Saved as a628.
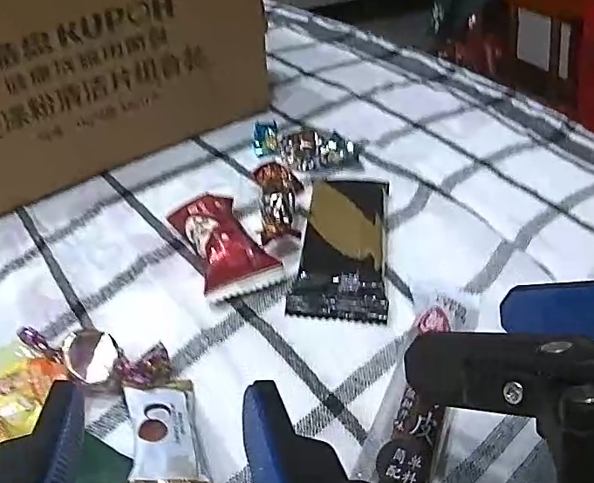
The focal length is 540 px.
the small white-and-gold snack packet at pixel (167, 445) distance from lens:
6 inches.
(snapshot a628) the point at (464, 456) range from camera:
7 inches.
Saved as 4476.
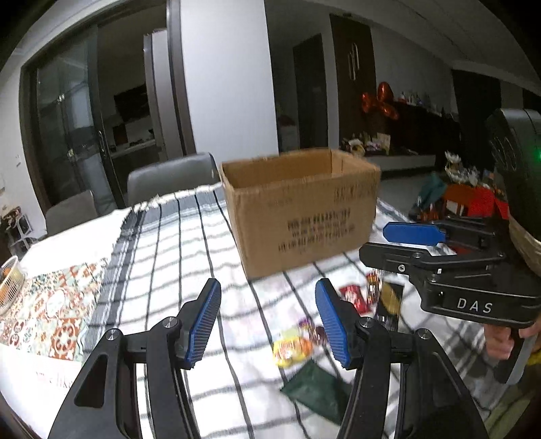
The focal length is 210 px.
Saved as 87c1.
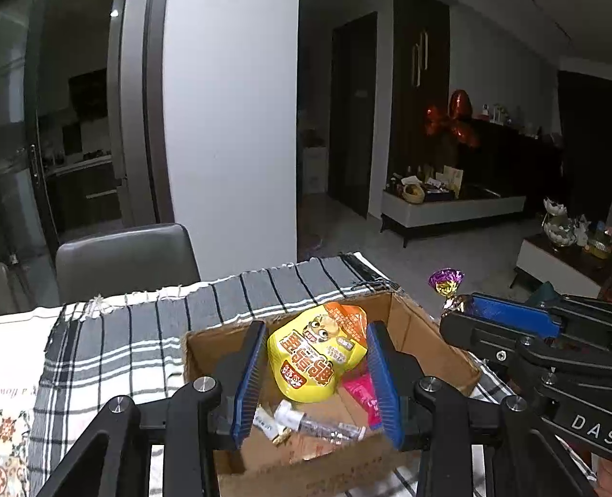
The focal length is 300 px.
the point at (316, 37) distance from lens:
114 inches.
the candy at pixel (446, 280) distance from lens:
6 inches.
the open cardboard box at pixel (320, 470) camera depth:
6 inches.
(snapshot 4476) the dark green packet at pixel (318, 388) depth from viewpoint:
6 inches.
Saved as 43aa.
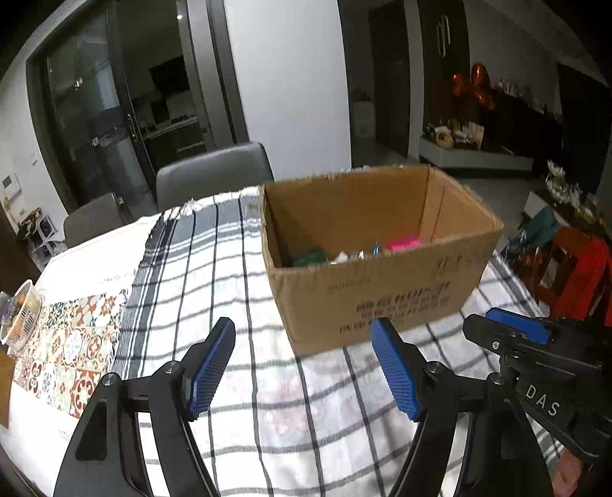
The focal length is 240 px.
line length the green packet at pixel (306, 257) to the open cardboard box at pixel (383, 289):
6 inches.
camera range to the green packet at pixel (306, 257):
13 inches.
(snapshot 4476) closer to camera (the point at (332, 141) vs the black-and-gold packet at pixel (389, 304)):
The black-and-gold packet at pixel (389, 304).
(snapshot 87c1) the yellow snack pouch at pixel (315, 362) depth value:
4 inches.
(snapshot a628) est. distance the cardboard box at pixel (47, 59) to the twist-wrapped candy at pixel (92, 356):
6 inches.
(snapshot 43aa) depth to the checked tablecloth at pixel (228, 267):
15 inches.
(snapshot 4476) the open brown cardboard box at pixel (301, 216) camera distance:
11 inches.
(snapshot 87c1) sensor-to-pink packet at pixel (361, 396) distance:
13 inches.
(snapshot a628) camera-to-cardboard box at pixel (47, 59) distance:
9 inches.
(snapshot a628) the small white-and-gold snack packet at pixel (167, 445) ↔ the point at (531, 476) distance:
5 inches.
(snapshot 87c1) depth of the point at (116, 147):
48 inches.
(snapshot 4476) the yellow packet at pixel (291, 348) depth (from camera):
8 inches.
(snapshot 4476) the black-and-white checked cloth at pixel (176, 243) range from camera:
17 inches.
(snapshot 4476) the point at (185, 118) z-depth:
45 inches.
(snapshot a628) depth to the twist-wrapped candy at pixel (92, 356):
7 inches.
